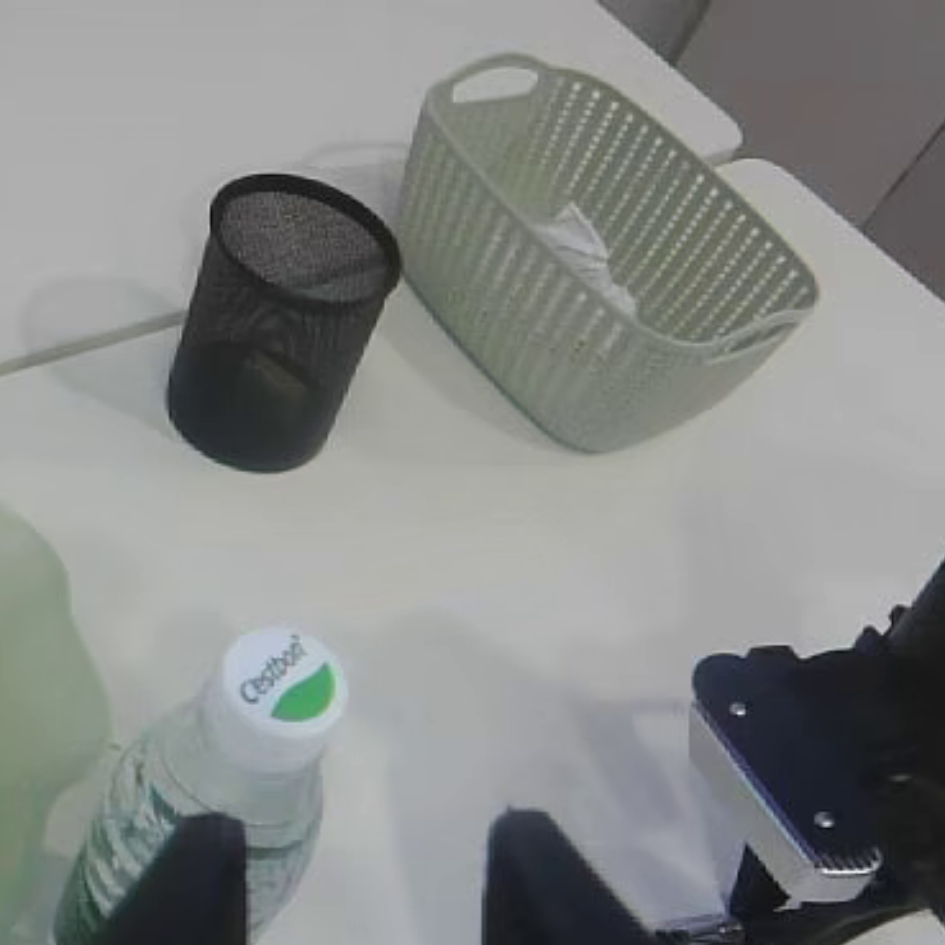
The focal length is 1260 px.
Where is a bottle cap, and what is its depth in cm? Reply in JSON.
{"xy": [277, 692], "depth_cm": 28.6}
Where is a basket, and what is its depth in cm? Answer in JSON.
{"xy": [608, 377], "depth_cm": 61.4}
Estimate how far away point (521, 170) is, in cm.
73.2
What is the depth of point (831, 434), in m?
0.749
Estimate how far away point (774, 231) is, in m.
0.673
